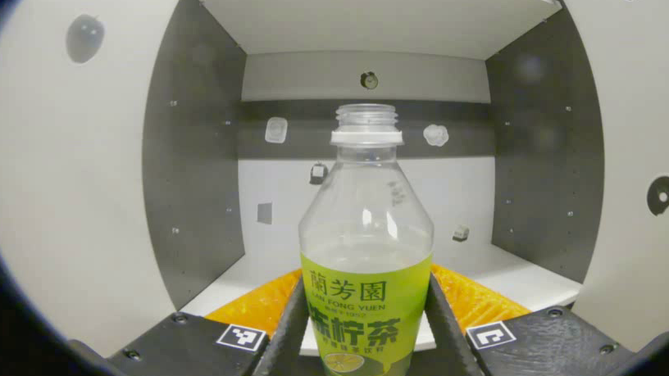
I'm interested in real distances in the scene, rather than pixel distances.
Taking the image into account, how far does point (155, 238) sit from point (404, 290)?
0.733 feet

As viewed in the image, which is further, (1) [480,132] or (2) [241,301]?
(1) [480,132]

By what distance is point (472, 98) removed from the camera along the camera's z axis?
1.342 feet

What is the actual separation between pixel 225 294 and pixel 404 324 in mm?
283

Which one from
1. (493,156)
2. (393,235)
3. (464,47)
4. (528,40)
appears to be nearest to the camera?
(393,235)

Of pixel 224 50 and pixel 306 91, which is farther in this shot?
pixel 306 91

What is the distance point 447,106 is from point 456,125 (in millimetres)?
44

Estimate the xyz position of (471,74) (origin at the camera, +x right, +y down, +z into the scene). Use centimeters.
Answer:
(26.0, -24.1, 40.4)

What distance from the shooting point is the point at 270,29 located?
0.320 m

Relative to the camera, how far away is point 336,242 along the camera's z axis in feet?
0.317

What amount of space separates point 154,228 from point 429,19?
0.444 m

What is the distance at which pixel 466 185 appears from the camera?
1.407ft

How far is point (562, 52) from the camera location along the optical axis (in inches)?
7.69

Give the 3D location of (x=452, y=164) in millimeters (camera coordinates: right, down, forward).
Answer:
(205, -43, 424)

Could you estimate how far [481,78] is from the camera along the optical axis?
0.404 metres

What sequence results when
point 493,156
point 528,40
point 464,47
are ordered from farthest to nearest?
point 493,156, point 464,47, point 528,40

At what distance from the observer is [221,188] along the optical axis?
14.83 inches

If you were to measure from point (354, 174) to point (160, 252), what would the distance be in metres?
0.223

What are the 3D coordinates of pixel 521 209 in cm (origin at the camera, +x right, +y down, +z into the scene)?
(29.8, 5.2, 34.6)

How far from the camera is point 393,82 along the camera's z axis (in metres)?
0.411

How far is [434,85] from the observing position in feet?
1.342

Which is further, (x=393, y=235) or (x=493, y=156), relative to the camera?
(x=493, y=156)

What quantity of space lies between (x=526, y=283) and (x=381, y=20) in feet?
1.540
